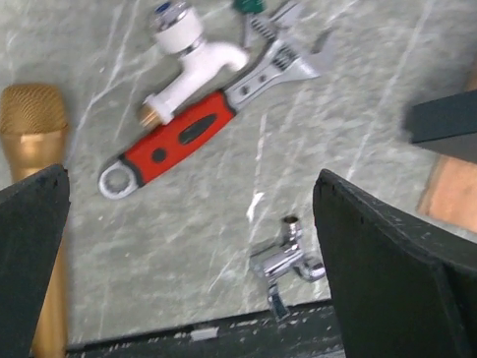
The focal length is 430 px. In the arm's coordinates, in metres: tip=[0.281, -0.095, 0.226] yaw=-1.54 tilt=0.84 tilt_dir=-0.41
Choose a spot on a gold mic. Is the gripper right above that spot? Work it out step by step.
Gold mic: at (30, 131)
Where the gripper would land: (87, 109)
Error right in the image ≈ -0.045 m
Error up in the image ≈ -0.009 m
Image right, in the arm's axes = (cos(yaw), sin(yaw)) = (cos(-1.54), sin(-1.54)) = (0.031, -1.000)
Image up, in the arm's axes = (-sin(yaw), cos(yaw)) = (1.000, 0.031)
Move = error right × image right + error up × image up = -0.045 × (0.031, -1.000) + (-0.009) × (1.000, 0.031) = (-0.010, 0.045) m
Goal = tip + move = (0.281, -0.095) + (-0.010, 0.045) = (0.271, -0.050) m
Length of the move = √((-0.010)² + 0.045²) = 0.046 m
Lined up (within 0.02 m)? 0.046 ≥ 0.02, so no
